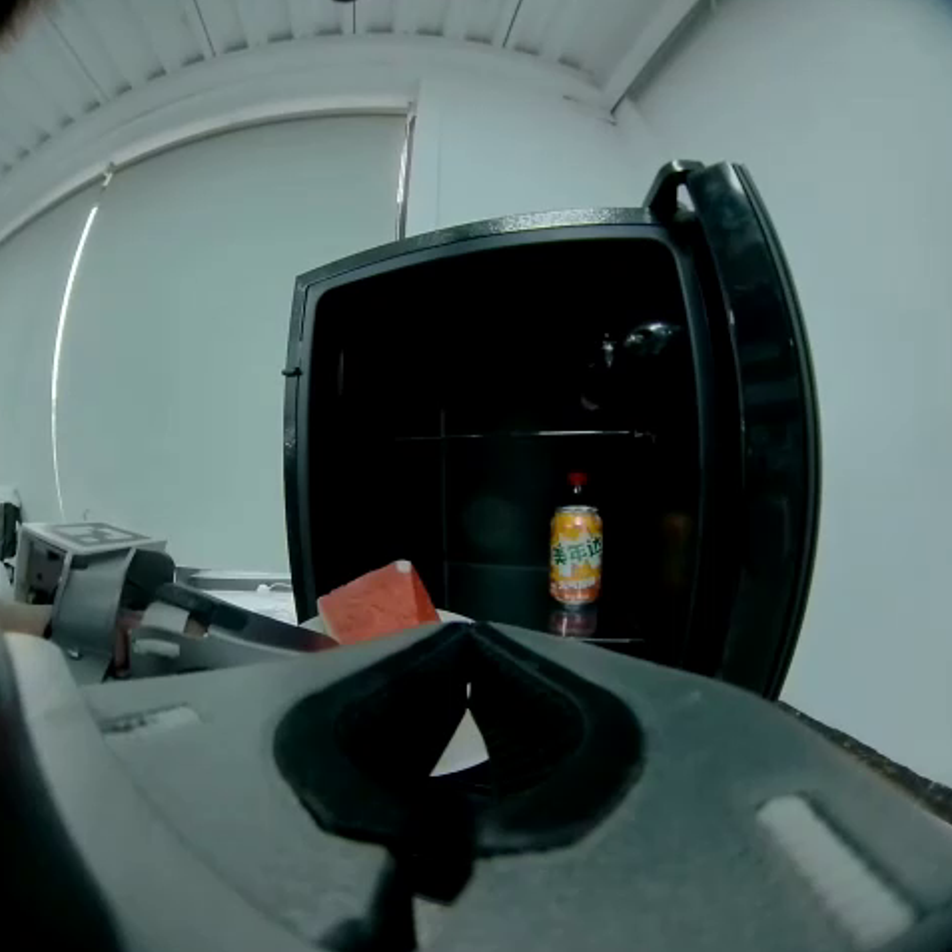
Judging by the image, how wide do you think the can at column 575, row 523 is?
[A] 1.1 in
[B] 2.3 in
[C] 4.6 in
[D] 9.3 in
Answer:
[B]
